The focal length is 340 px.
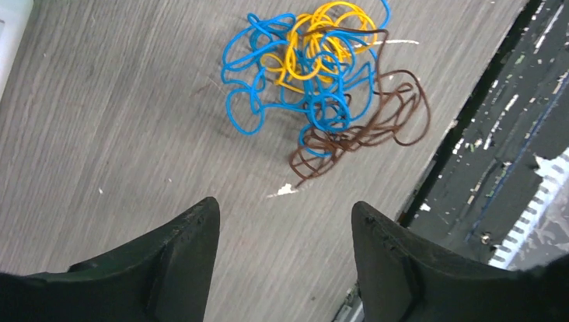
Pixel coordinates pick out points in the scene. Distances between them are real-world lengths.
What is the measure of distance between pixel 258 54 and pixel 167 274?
16.4cm

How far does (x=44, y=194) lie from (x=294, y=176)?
168 millimetres

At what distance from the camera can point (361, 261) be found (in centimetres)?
12.7

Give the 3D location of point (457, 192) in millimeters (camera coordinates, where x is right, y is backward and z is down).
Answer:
(150, -287, 27)

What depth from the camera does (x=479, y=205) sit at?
0.970 feet

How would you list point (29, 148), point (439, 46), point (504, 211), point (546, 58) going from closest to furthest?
point (29, 148) < point (439, 46) < point (546, 58) < point (504, 211)

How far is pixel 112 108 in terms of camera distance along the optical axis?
0.21 m

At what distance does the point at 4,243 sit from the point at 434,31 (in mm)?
332

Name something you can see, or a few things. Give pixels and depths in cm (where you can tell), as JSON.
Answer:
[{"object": "loose cables", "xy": [318, 85]}, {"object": "blue strand", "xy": [244, 93]}, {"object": "yellow strand", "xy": [318, 43]}, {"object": "grey table", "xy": [100, 132], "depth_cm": 21.7}, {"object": "brown strand", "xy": [380, 124]}, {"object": "black rail", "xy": [504, 109], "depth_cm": 27.3}]

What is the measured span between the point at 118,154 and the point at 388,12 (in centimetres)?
19.5

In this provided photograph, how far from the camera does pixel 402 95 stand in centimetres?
25.1

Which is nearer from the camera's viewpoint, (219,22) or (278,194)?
(219,22)

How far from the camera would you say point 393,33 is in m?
0.24

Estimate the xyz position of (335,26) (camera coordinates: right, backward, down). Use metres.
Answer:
(0.030, -0.197, -0.079)

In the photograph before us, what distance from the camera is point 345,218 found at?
27.3 cm

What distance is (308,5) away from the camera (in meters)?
0.22

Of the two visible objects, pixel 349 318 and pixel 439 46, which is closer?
pixel 439 46

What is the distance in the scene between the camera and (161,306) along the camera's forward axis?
83 mm
